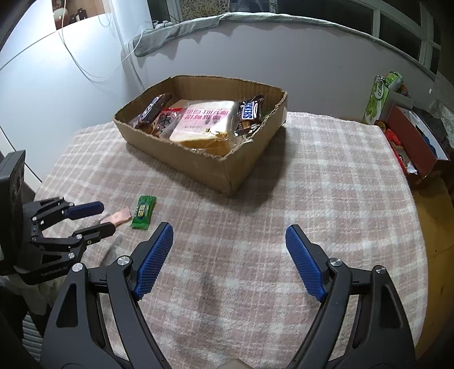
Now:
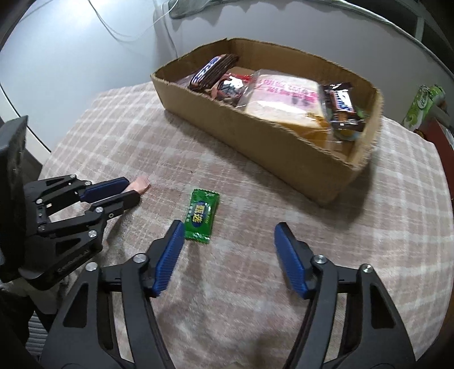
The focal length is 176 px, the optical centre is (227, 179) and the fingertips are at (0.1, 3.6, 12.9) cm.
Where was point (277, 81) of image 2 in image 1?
[196, 109]
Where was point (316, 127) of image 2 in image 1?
[214, 137]
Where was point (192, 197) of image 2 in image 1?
[139, 200]
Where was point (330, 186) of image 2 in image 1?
[222, 179]
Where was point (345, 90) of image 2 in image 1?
[255, 101]
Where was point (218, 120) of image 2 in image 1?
[152, 147]
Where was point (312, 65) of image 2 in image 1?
[233, 87]
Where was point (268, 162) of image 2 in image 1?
[186, 170]
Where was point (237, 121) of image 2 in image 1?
[161, 147]
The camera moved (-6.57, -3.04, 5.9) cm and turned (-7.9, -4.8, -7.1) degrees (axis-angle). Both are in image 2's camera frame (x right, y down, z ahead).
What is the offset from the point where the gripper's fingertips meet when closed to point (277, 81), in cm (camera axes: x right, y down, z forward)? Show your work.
Same point in image 1: (196, 109)
Lens distortion: too large to triangulate
Depth ~ 16.7 cm
Right of the camera ~ 5.5 cm
Down from the camera ~ -10.8 cm
From the fingertips = (right, down, depth) - fingertips = (5.5, -10.8, 16.7) - (0.1, 3.6, 12.9) = (5.4, -14.4, 3.8) cm
Between the fingers? no
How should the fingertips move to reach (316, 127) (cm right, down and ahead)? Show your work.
Same point in image 1: (214, 137)
Lens distortion: too large to triangulate
Depth ~ 13.0 cm
Right of the camera ~ 7.5 cm
Down from the camera ~ -4.4 cm
From the fingertips = (right, down, depth) - fingertips = (7.5, -4.4, 13.0) - (0.1, 3.6, 12.9) = (7.4, -8.0, 0.1) cm
Between the fingers? no
